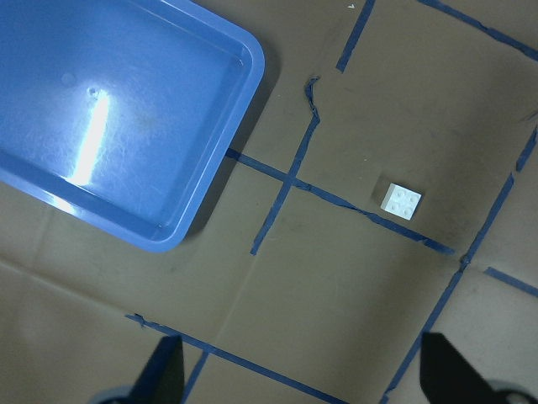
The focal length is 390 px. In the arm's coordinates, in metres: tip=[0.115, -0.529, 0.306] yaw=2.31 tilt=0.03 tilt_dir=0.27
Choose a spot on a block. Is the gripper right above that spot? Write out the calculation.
Block: pixel (400, 201)
Going straight down, the gripper lands at: (285, 219)
Error right in the picture ≈ 0.131 m
Error up in the picture ≈ 0.022 m
Picture right, in the arm's axes = (cos(yaw), sin(yaw)) = (cos(2.31), sin(2.31)) = (-0.674, 0.739)
Picture up, in the arm's axes = (-sin(yaw), cos(yaw)) = (-0.739, -0.674)
Move = error right · picture right + error up · picture up = 0.131 · (-0.674, 0.739) + 0.022 · (-0.739, -0.674) = (-0.105, 0.082) m
New position = tip + move = (0.115, -0.529) + (-0.105, 0.082) = (0.010, -0.447) m
Length of the move = √((-0.105)² + 0.082²) = 0.133 m
Lined up (within 0.02 m)? 0.133 ≥ 0.02, so no
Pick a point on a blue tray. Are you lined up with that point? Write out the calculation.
Blue tray: pixel (126, 97)
Going straight down, the gripper lands at: (285, 219)
Error right in the picture ≈ -0.179 m
Error up in the picture ≈ 0.146 m
Picture right, in the arm's axes = (cos(yaw), sin(yaw)) = (cos(2.31), sin(2.31)) = (-0.674, 0.739)
Picture up, in the arm's axes = (-sin(yaw), cos(yaw)) = (-0.739, -0.674)
Move = error right · picture right + error up · picture up = -0.179 · (-0.674, 0.739) + 0.146 · (-0.739, -0.674) = (0.013, -0.231) m
New position = tip + move = (0.115, -0.529) + (0.013, -0.231) = (0.128, -0.760) m
Length of the move = √(0.013² + (-0.231)²) = 0.231 m
Lined up (within 0.02 m)? 0.231 ≥ 0.02, so no
